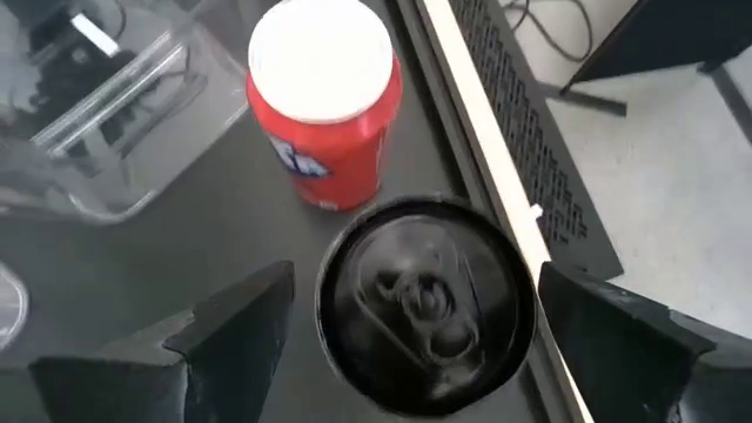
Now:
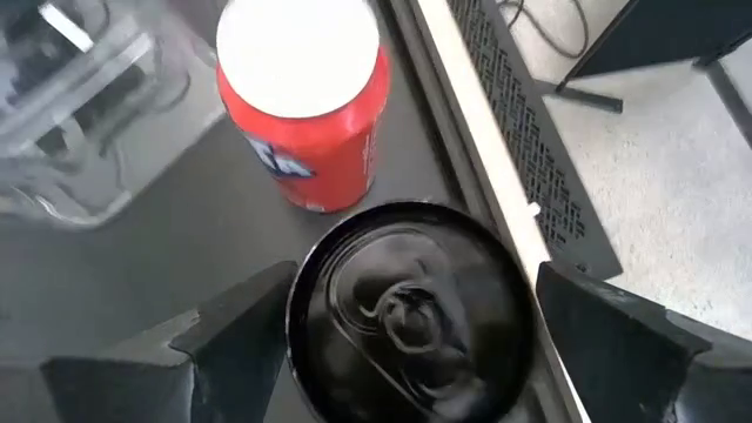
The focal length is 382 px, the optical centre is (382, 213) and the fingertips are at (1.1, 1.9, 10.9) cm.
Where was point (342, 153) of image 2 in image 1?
[357, 155]
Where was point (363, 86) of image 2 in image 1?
[379, 95]
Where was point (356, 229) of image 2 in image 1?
[374, 221]
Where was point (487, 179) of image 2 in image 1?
[489, 179]
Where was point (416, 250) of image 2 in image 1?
[428, 241]
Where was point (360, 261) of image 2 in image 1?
[379, 249]
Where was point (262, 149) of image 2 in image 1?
[284, 150]
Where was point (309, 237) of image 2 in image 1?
[322, 233]
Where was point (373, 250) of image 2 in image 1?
[390, 240]
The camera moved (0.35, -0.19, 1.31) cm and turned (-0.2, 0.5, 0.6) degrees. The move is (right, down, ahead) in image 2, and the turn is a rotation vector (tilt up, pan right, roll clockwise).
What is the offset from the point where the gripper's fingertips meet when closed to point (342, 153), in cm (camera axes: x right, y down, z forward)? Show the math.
Match in image 1: (357, 155)
Lens distortion: small
With the camera's turn undone = (357, 155) rotated by (0.2, -0.5, -0.6) degrees = (353, 154)
Disparity in x = 353 - 342 = 11 px
Pixels from centre = 353 - 382 = -29 px
Depth = (focal length * move right - pixels from centre * move ahead) / disparity = (382 * 0.35 - (-29) * 1.31) / 11 = (133.7 - (-37.99)) / 11 = 171.69 / 11 = 15.6 cm
Right of the camera = (x - centre x) * depth / focal length = (342 - 382) * 15.6 / 382 = -1.6 cm
Down from the camera = (y - centre y) * depth / focal length = (153 - 213) * 15.6 / 382 = -2.5 cm
From the fingertips = (right, down, depth) - fingertips = (-1.6, -2.5, 15.6) - (1.1, 1.9, 10.9) = (-2.7, -4.4, 4.7) cm
Between the fingers? no
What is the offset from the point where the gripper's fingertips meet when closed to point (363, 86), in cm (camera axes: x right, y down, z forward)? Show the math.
Match in image 1: (379, 95)
Lens distortion: small
With the camera's turn undone = (379, 95) rotated by (0.2, -0.5, -0.6) degrees = (374, 94)
Disparity in x = 374 - 363 = 11 px
Pixels from centre = 374 - 382 = -8 px
Depth = (focal length * move right - pixels from centre * move ahead) / disparity = (382 * 0.35 - (-8) * 1.31) / 11 = (133.7 - (-10.48)) / 11 = 144.18 / 11 = 13.1 cm
Right of the camera = (x - centre x) * depth / focal length = (363 - 382) * 13.1 / 382 = -0.7 cm
Down from the camera = (y - centre y) * depth / focal length = (86 - 213) * 13.1 / 382 = -4.4 cm
From the fingertips = (right, down, depth) - fingertips = (-0.7, -4.4, 13.1) - (1.1, 1.9, 10.9) = (-1.8, -6.3, 2.2) cm
Between the fingers? no
